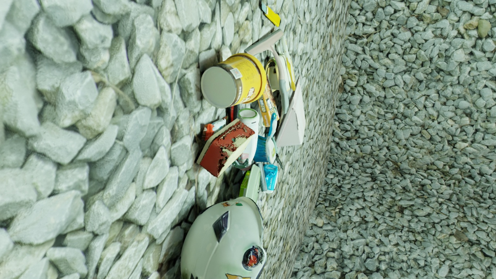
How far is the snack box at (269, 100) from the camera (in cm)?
112.1
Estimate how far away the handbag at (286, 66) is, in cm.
120.3
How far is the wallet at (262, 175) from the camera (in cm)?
122.9
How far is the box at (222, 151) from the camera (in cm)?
87.9
